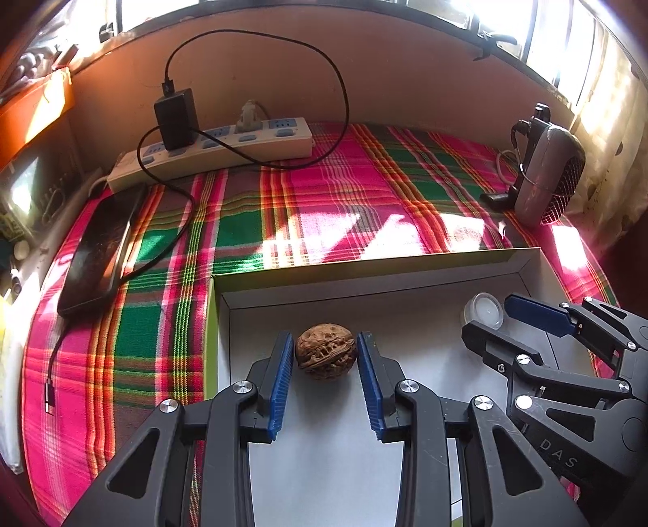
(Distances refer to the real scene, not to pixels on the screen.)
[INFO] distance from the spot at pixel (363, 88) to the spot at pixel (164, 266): 35.3 centimeters
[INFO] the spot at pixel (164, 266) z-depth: 16.0 centimeters
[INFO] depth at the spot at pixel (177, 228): 18.4 centimeters
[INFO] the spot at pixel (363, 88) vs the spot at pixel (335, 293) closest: The spot at pixel (335, 293)
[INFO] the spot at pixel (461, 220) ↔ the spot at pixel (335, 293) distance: 15.0 centimeters
